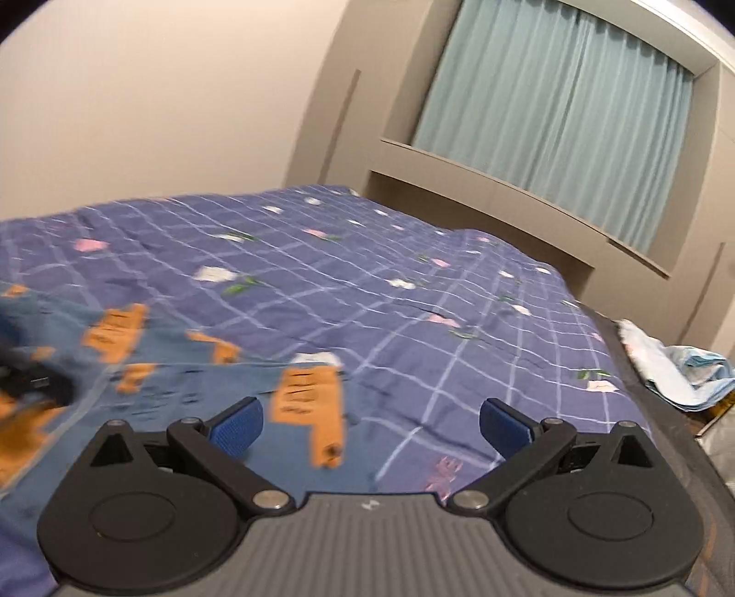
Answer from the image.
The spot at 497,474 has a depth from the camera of 64 mm.
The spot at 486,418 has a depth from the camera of 125 mm.
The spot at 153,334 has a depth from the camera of 239 mm.
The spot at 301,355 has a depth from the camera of 290 mm.
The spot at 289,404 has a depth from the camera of 196 mm.
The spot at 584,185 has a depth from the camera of 1735 mm.
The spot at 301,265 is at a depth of 483 mm.
